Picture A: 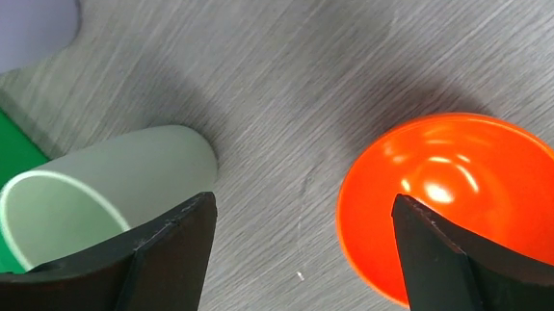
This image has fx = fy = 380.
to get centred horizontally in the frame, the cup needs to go right.
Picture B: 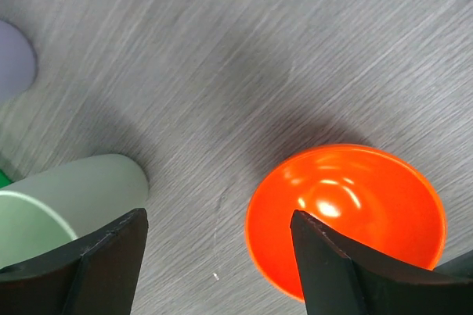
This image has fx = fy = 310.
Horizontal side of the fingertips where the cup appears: left
